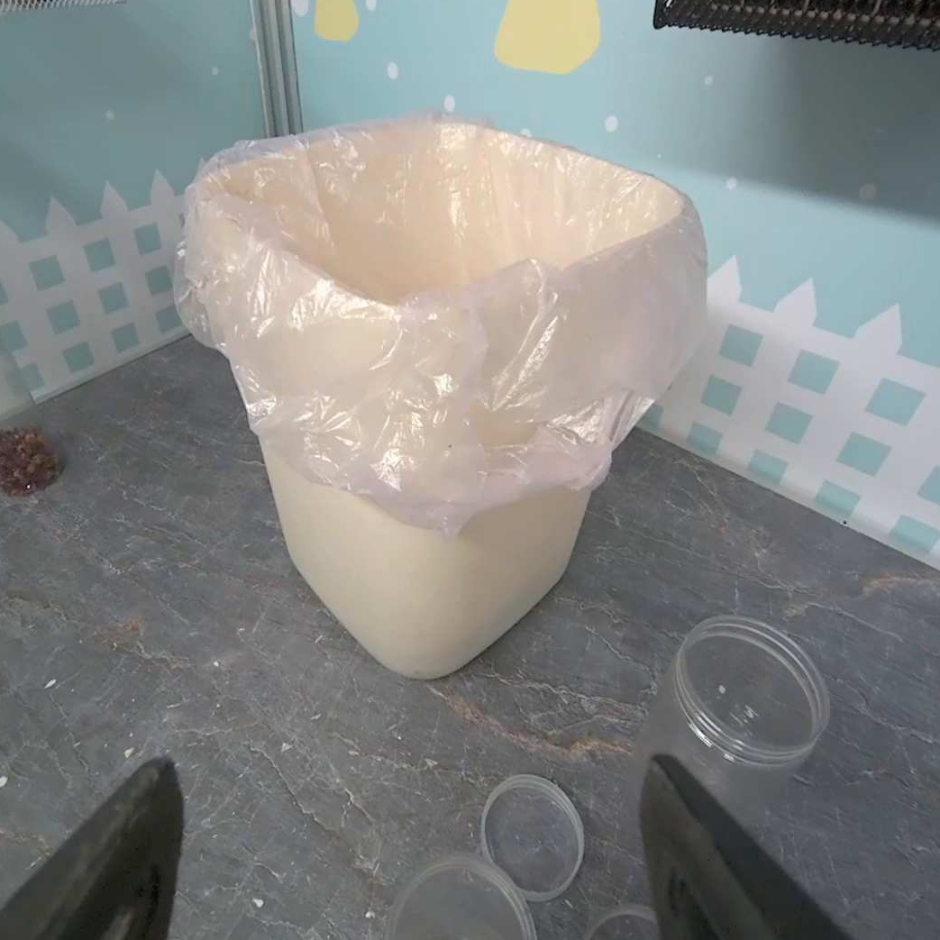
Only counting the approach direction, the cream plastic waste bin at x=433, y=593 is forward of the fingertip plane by 204 millimeters.
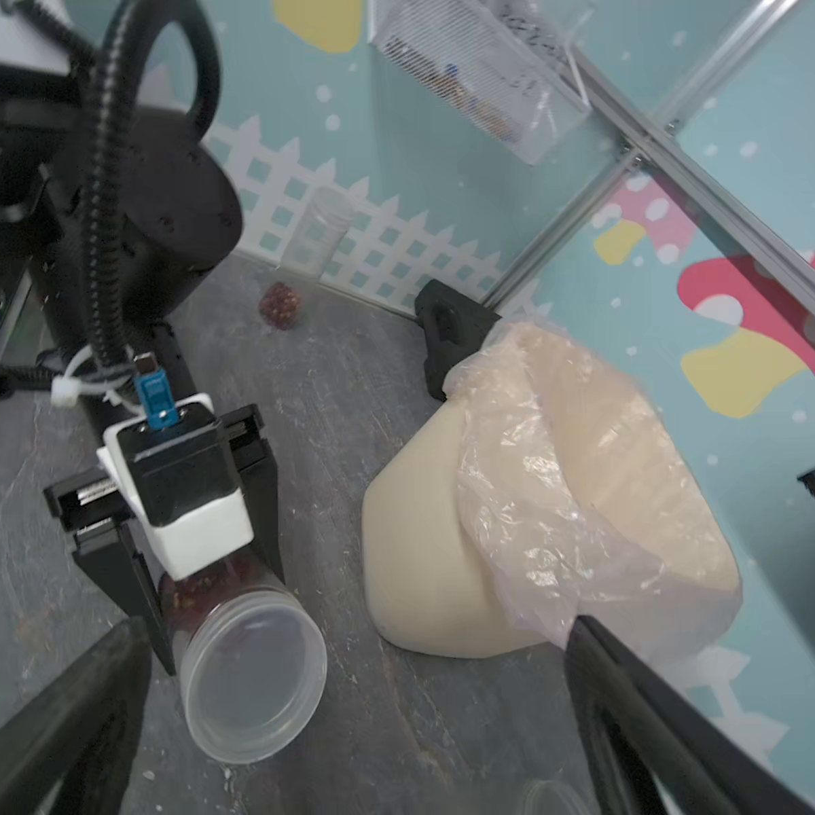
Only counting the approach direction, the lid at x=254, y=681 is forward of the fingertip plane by 45 millimeters.
